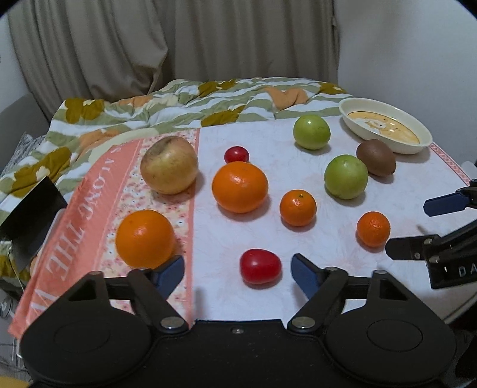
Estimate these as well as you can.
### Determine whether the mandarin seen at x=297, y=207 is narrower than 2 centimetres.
No.

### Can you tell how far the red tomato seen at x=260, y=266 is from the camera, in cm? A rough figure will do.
Maybe 17 centimetres.

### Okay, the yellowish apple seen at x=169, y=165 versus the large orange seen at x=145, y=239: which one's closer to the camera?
The large orange, by the look of it.

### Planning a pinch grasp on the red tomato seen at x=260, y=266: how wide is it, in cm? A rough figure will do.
My estimate is 4 centimetres.

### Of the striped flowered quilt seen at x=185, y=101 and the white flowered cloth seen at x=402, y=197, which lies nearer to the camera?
The white flowered cloth, I think.

